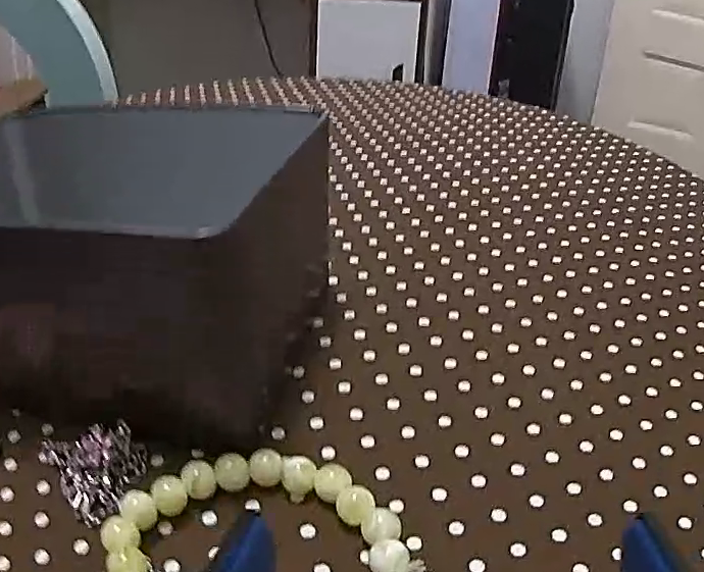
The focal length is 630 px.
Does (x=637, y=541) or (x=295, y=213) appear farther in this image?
(x=295, y=213)

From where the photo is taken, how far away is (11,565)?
13.5cm

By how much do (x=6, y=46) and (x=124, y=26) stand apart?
1.936ft

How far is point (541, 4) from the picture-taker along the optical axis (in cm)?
151.6

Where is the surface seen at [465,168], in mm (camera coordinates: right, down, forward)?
(61, -66, 342)

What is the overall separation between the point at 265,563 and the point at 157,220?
7.8cm

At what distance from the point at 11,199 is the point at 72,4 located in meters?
0.750

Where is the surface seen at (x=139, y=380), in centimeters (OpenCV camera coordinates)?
(-5.7, 2.4, 16.1)

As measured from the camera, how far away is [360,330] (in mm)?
217

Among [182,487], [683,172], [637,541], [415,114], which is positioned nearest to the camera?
[637,541]

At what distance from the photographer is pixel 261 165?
0.173 metres

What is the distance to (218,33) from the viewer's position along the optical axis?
86.96 inches

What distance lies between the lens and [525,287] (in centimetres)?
24.1

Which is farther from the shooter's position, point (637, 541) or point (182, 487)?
point (182, 487)

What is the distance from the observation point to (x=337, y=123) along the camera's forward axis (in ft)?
1.326

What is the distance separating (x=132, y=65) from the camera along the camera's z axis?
233.7cm

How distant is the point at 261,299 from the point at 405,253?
11.0 cm

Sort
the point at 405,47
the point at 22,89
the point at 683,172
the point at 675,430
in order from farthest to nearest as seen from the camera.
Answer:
the point at 22,89 > the point at 405,47 > the point at 683,172 > the point at 675,430

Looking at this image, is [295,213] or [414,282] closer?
[295,213]

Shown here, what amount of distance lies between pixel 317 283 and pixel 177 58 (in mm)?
2362

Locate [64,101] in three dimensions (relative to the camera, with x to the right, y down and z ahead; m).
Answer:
(-0.411, -0.267, 0.804)

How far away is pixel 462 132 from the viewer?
39.3 centimetres
